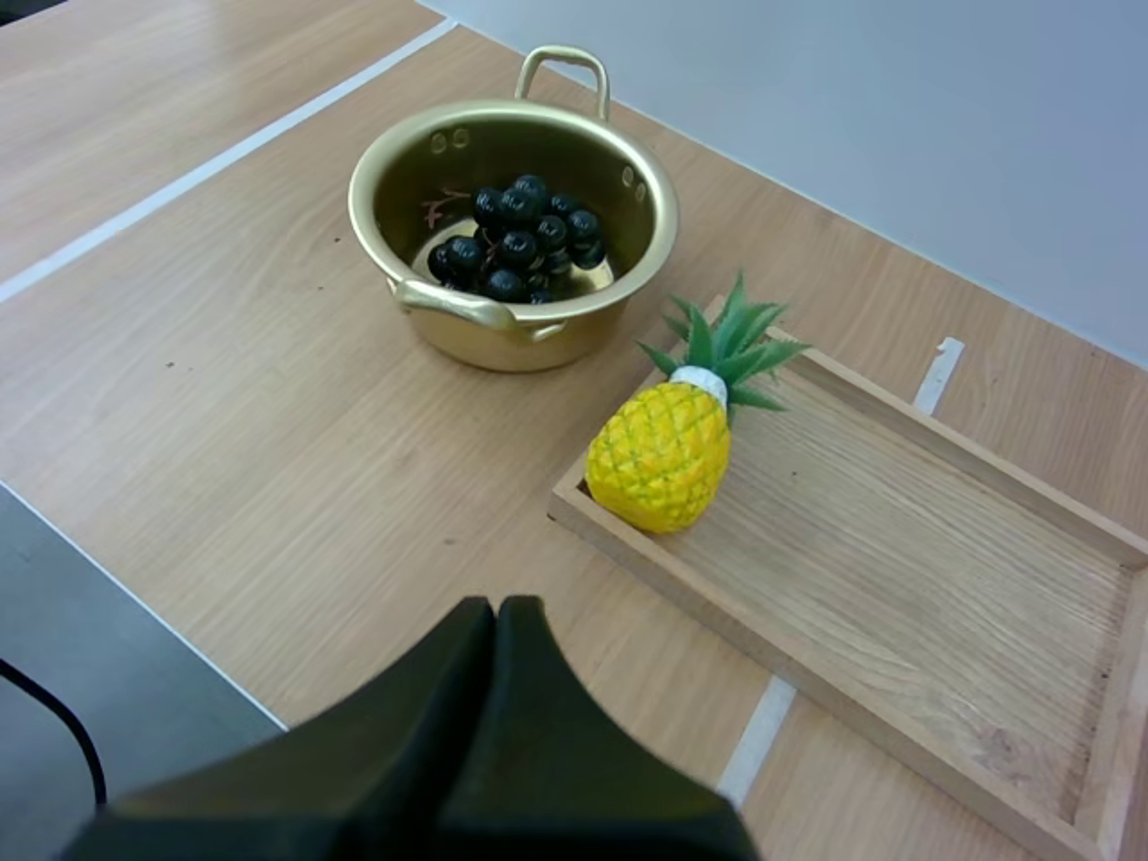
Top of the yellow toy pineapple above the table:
70 millimeters.
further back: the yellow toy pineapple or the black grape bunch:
The black grape bunch.
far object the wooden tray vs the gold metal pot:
The gold metal pot.
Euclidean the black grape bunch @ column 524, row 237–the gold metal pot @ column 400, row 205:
80 millimeters.
